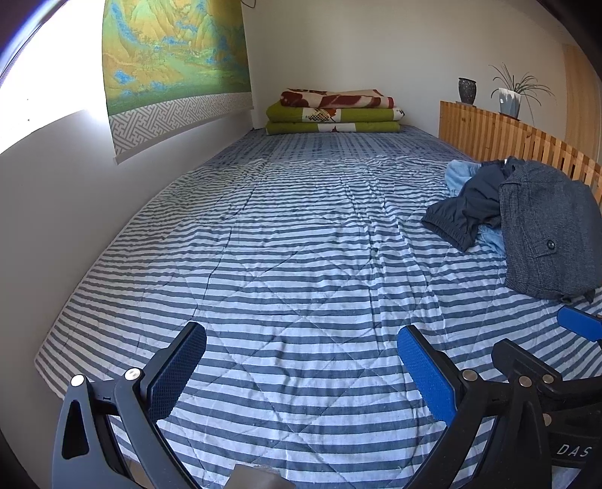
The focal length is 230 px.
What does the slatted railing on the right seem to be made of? It seems to be made of wood.
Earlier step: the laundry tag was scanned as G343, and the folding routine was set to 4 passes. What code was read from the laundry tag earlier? The laundry tag was scanned as G343.
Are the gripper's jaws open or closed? Open
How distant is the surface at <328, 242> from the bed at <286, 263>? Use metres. Approximately 0.090m.
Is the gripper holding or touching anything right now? No, nothing
